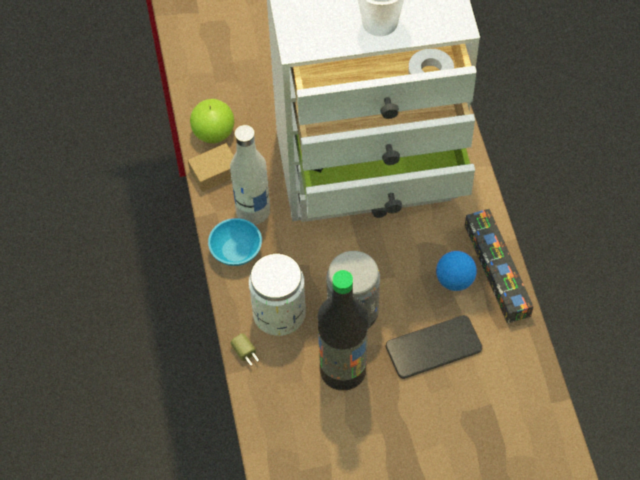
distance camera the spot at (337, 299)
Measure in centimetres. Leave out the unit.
194
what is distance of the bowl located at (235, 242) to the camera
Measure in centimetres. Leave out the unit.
230
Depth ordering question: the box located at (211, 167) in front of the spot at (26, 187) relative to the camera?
yep
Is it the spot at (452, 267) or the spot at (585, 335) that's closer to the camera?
spot at (452, 267)
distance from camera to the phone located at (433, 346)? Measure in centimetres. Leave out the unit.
218
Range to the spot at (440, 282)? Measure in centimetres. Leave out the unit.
222
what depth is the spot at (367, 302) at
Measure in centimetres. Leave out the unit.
212
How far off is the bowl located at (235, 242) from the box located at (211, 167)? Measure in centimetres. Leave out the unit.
14
